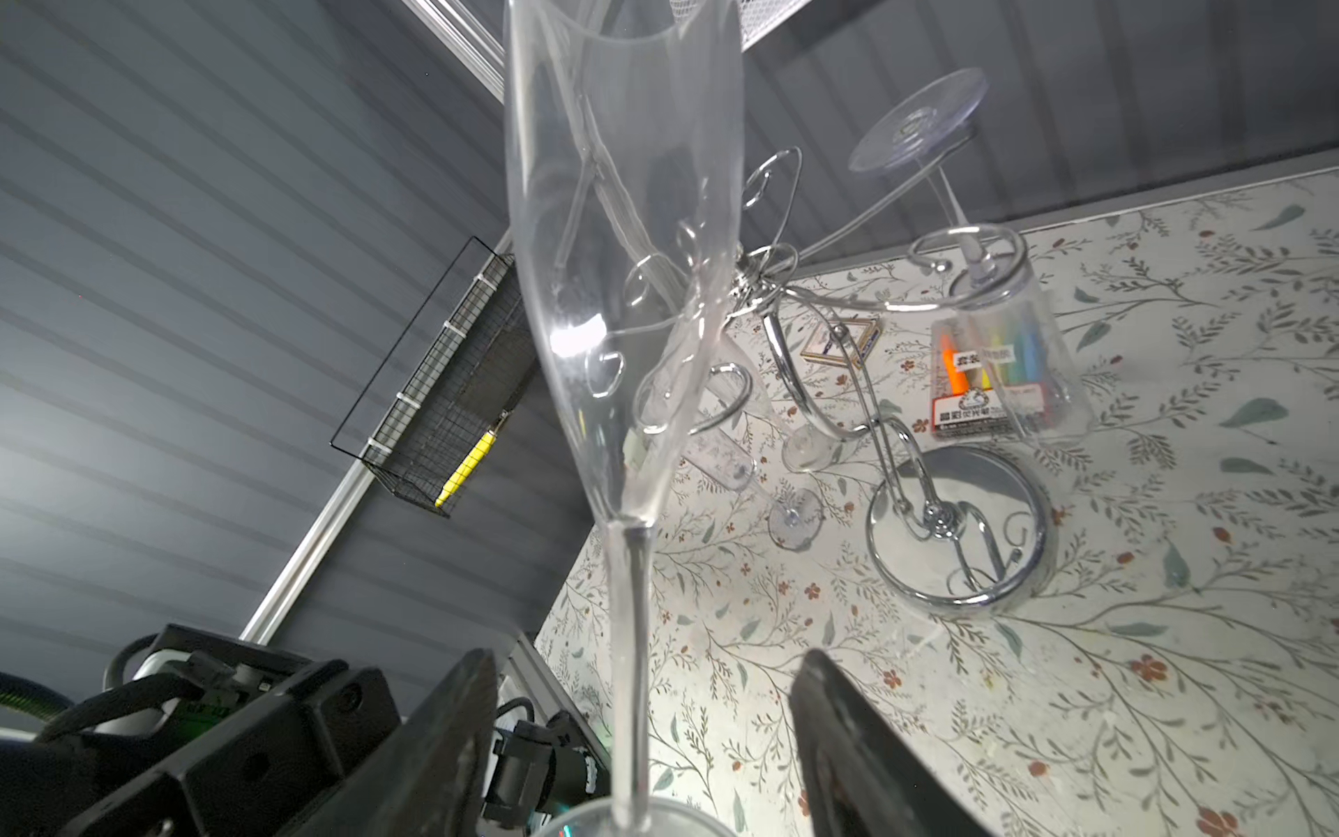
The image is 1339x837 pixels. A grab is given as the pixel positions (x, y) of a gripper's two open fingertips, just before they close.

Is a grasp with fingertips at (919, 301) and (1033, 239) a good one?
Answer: Yes

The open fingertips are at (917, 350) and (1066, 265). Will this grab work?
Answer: Yes

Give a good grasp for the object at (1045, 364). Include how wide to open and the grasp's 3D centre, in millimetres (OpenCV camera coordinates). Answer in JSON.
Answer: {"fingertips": [[928, 304], [1024, 248]], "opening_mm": 57, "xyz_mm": [214, -79, 304]}

